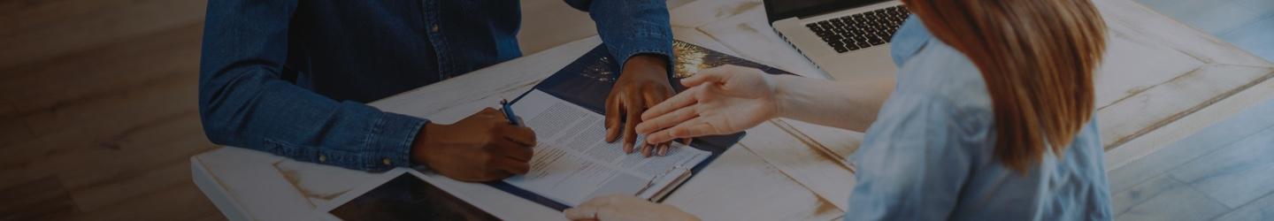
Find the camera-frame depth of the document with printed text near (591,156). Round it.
About 1.4 metres.
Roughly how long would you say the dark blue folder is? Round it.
About 0.4 metres.
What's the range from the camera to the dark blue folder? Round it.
About 1.6 metres.
